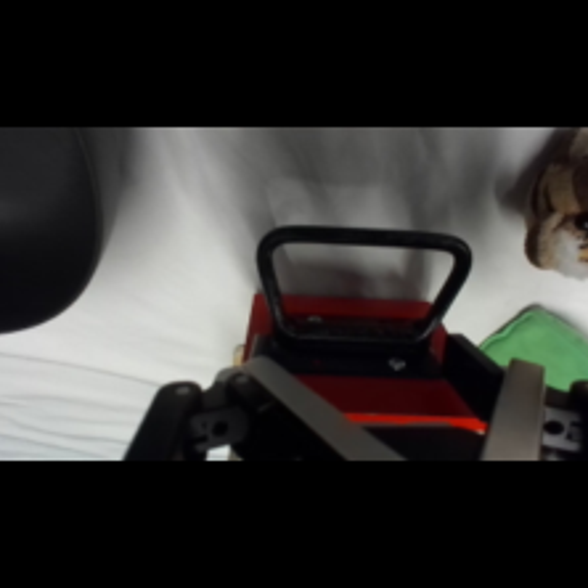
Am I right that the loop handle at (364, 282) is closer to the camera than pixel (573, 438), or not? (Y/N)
N.

